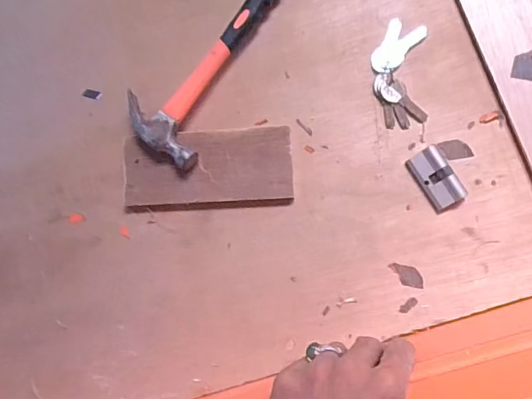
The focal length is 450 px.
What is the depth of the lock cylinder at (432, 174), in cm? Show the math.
Edge pixels: (419, 151), (456, 204)
Real size: about 6.5 cm
Apparent size = sqrt((456 - 419)^2 + (204 - 151)^2) = 65 px
Depth = focal length * real size / apparent size = 450 * 6.5 / 65 = 45.0 cm
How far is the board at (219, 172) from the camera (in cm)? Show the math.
Edge pixels: (124, 173), (291, 163)
Real size: about 17.9 cm
Apparent size = sqrt((291 - 124)^2 + (173 - 163)^2) = 167 px
Depth = focal length * real size / apparent size = 450 * 17.9 / 167 = 48.2 cm
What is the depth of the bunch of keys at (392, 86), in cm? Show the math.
Edge pixels: (393, 18), (392, 128)
Real size: about 11.5 cm
Apparent size = sqrt((393 - 392)^2 + (128 - 18)^2) = 110 px
Depth = focal length * real size / apparent size = 450 * 11.5 / 110 = 47.0 cm
